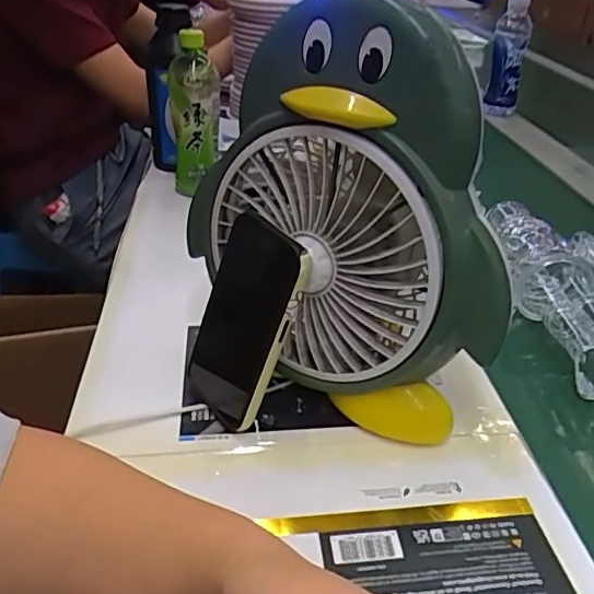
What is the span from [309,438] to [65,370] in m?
0.443

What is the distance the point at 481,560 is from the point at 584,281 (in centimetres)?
32.4

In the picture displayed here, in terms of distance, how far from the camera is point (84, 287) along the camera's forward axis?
124.6 cm

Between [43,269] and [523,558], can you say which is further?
[43,269]

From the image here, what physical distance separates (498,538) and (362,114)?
10.86 inches

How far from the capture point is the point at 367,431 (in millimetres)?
455

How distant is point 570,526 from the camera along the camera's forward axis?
0.393m

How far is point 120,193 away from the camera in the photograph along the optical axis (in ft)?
4.220

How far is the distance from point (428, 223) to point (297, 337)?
142mm

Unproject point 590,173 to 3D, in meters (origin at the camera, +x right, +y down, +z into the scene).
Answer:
(0.459, -0.194, 0.946)

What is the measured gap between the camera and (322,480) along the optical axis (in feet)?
1.385

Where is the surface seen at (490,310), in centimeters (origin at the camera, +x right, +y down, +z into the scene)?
(13.1, 0.9, 41.1)

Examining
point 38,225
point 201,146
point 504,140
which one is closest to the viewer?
point 201,146

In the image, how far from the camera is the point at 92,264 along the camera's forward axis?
1.221 m

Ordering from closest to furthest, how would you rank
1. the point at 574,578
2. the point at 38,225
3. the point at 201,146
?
the point at 574,578
the point at 201,146
the point at 38,225

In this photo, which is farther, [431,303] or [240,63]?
[240,63]

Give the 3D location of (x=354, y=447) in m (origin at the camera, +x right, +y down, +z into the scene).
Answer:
(0.042, 0.109, 0.445)

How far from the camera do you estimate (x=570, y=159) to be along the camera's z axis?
3.281ft

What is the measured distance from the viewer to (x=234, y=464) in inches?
16.96

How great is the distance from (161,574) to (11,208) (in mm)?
1170

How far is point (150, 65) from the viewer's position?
881mm

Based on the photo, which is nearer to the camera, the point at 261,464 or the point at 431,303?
the point at 431,303

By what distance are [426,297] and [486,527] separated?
0.151 metres
